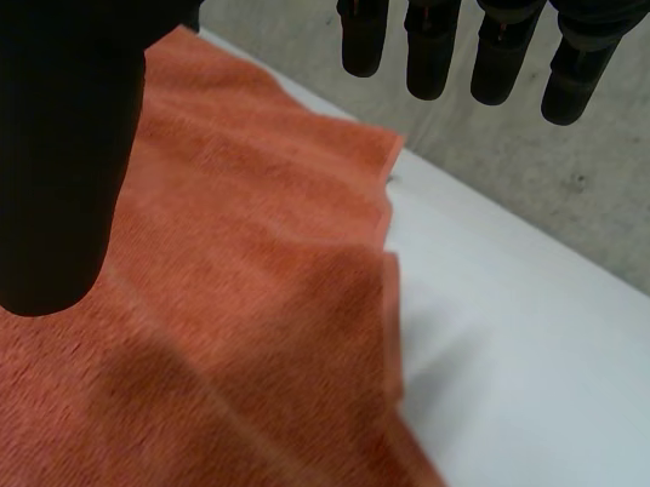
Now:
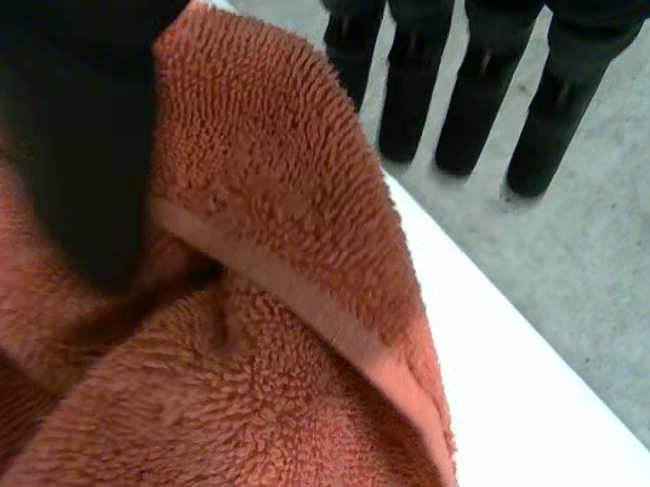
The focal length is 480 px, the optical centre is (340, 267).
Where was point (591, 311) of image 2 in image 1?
out of view
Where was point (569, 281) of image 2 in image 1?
out of view
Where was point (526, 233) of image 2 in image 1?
[607, 204]
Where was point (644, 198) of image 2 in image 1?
out of view
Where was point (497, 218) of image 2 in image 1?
[575, 198]
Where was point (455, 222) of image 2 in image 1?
[535, 211]
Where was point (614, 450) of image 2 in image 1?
out of view
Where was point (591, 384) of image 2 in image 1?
out of view
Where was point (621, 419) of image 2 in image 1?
out of view
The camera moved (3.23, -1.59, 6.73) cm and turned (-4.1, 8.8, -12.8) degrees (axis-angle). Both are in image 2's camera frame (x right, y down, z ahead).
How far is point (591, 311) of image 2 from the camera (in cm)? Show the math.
Match in image 1: out of view, so can't triangulate
Depth ≈ 51.2 cm
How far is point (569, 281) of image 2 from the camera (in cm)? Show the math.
Match in image 1: out of view, so can't triangulate
Depth ≈ 51.8 cm
